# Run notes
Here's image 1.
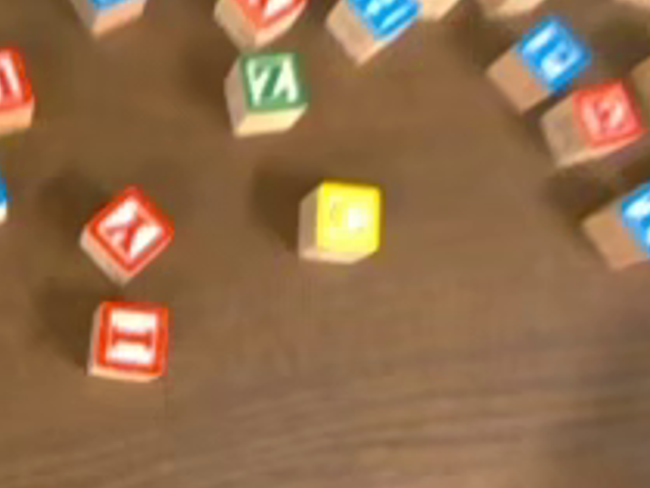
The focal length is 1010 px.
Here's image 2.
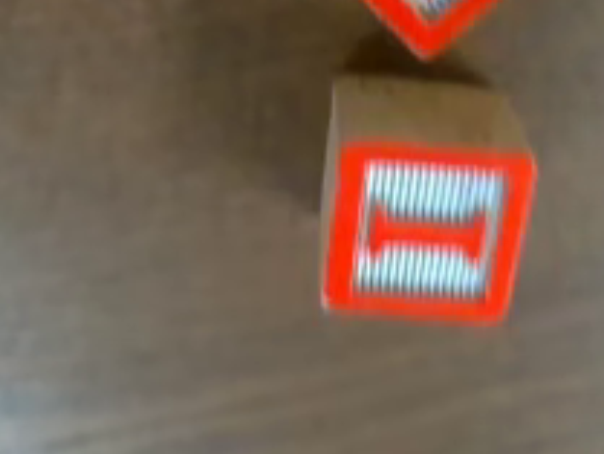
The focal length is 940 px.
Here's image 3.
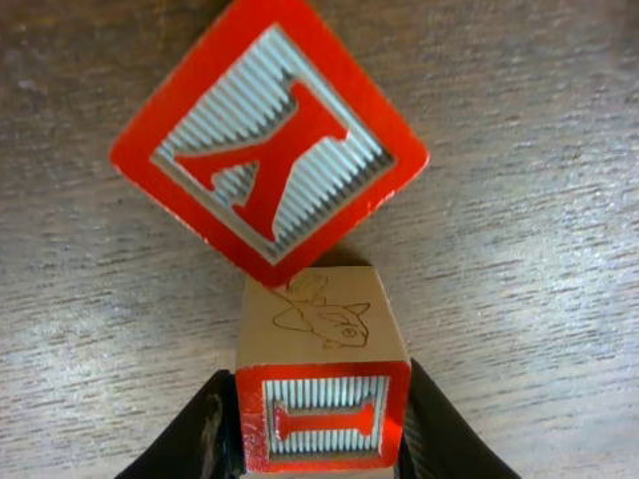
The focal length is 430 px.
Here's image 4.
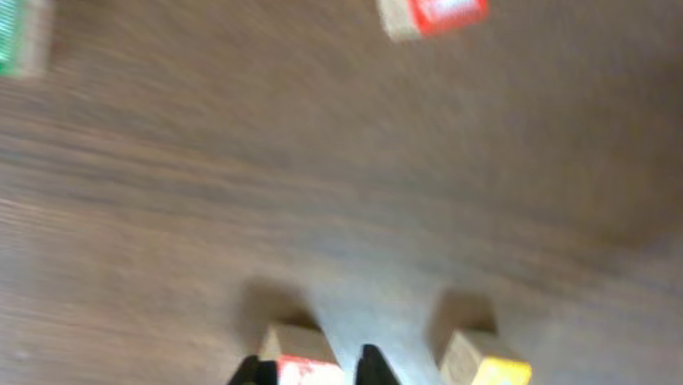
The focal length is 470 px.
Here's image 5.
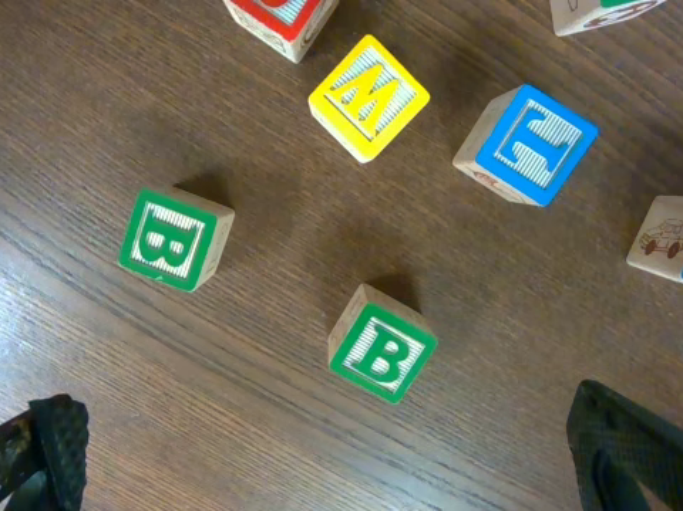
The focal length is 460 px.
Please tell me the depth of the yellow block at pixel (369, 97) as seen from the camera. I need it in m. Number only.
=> 0.155
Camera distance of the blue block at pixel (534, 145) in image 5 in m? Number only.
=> 0.157
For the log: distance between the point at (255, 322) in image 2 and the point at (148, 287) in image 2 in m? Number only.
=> 0.022
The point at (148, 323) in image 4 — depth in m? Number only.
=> 0.215
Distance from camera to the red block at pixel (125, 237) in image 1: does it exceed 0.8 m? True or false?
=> False
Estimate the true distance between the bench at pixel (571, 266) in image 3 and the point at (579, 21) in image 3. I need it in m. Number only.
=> 0.055
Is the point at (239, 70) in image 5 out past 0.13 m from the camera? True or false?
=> True
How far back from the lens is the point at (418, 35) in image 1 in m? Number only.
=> 0.559
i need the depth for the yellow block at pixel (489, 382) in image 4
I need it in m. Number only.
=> 0.243
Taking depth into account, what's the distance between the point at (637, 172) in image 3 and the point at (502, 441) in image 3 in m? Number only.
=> 0.090
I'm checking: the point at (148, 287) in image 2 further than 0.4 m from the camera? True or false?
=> False
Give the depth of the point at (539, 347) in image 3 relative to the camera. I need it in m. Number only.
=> 0.118
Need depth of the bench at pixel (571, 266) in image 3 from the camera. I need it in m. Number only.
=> 0.105
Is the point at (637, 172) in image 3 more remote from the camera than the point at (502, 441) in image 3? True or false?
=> False
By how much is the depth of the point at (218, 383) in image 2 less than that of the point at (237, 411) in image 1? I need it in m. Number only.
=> 0.283
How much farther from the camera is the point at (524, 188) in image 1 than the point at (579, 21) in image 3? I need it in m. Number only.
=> 0.479
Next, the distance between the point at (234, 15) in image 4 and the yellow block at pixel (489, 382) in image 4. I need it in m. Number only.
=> 0.215
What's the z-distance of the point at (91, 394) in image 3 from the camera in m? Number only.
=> 0.114
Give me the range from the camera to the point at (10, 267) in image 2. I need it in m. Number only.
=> 0.186
